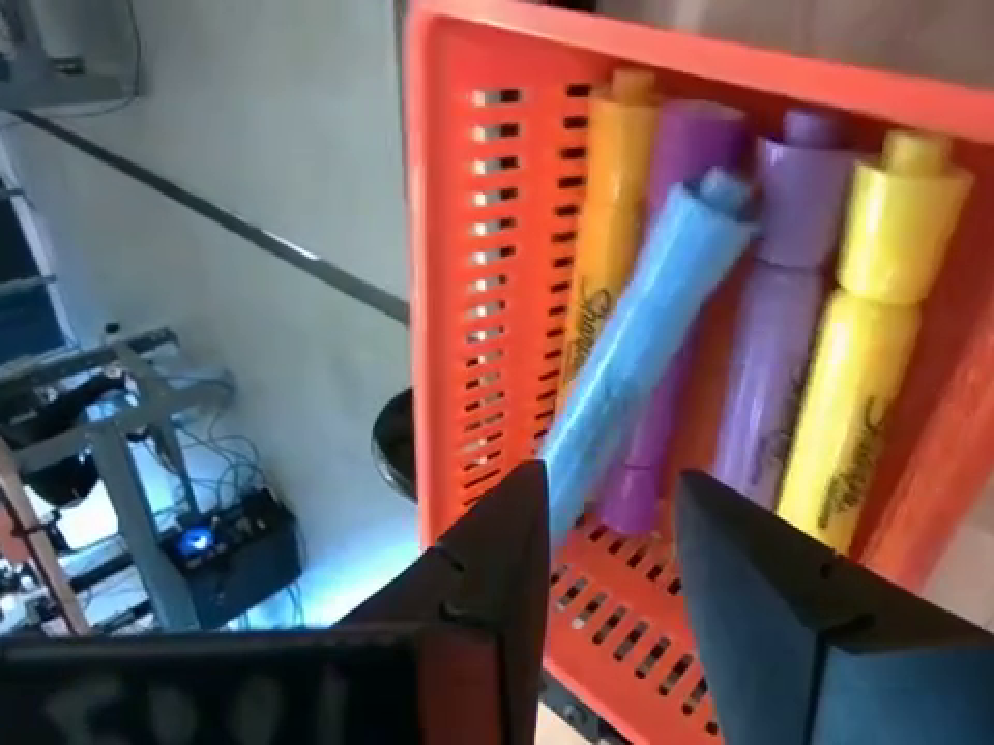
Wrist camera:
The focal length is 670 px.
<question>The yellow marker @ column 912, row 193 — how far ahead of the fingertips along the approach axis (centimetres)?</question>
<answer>Approx. 1.9 cm.</answer>
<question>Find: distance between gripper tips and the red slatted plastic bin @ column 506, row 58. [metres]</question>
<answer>I'd put it at 0.088 m.</answer>
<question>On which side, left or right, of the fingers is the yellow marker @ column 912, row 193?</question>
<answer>Right, as far as I can tell.</answer>
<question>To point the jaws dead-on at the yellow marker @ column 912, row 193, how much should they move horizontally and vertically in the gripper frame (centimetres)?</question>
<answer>The gripper should go 4.9 cm to the right and 4.6 cm up.</answer>
